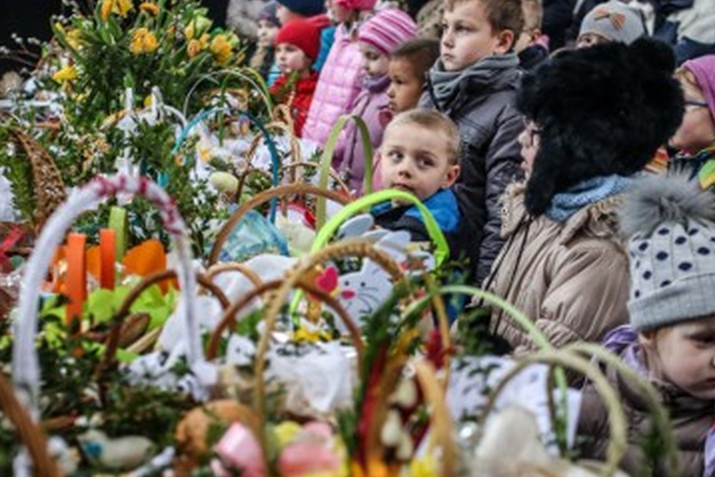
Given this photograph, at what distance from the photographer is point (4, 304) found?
98.1 inches

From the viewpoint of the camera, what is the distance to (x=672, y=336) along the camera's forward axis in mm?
2150

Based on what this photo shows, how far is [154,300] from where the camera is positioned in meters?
2.29

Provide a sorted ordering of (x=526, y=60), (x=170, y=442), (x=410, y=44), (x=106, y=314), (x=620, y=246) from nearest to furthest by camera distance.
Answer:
(x=170, y=442) → (x=106, y=314) → (x=620, y=246) → (x=410, y=44) → (x=526, y=60)

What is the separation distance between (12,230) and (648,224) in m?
1.50

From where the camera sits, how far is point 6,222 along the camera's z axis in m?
3.26

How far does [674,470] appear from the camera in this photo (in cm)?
143

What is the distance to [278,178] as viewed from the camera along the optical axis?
126 inches

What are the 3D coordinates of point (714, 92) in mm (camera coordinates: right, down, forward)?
(972, -397, 3586)

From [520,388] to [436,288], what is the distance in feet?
0.60

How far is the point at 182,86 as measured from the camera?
367 cm

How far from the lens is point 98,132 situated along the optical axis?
3282mm

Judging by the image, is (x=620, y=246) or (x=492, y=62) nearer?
(x=620, y=246)

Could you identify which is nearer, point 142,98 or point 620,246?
point 620,246

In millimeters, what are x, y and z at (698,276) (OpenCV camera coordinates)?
(554, 62, 2126)

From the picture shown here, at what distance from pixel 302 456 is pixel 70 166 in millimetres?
1979

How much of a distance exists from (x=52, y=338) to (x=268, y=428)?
51cm

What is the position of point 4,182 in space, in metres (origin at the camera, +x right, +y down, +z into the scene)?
(-0.91, -0.14, 3.37)

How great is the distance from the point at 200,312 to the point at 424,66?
7.59ft

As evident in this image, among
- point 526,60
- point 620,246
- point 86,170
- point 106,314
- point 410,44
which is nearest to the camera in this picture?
point 106,314

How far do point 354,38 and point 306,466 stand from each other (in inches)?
151

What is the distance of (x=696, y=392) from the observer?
214 centimetres
